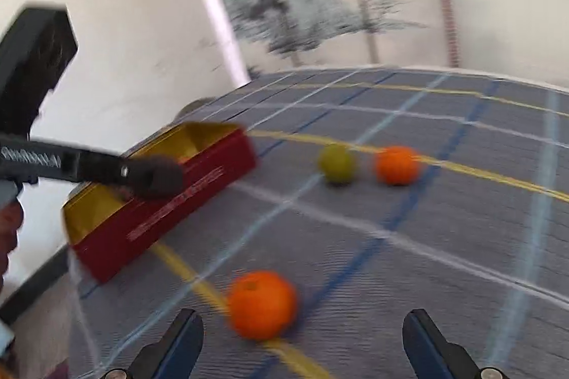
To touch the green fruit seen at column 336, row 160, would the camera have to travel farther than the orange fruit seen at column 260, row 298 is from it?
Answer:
Yes
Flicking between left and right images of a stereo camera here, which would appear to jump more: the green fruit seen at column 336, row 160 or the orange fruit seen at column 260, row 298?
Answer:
The orange fruit
